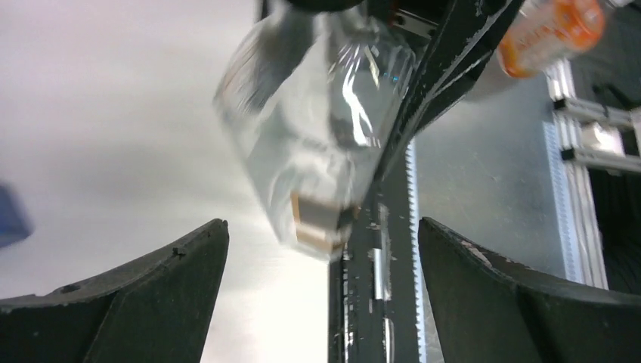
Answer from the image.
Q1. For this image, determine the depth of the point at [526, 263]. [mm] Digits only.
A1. 586

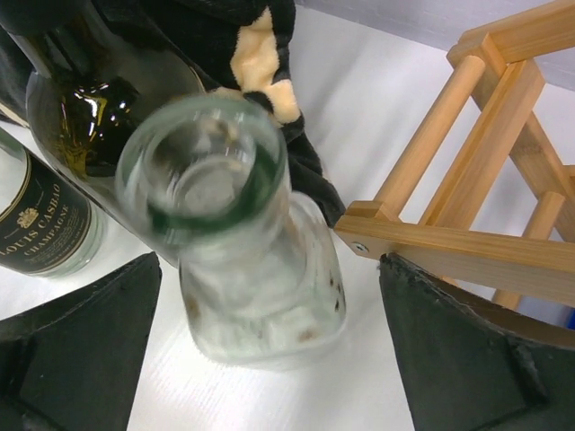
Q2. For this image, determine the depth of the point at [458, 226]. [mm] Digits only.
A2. 162

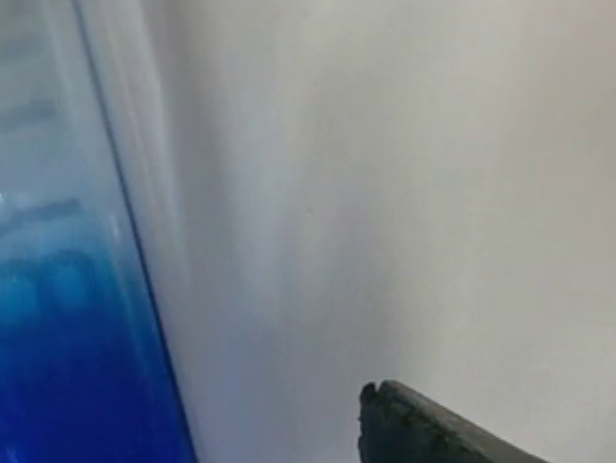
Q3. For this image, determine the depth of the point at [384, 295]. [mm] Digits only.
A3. 216

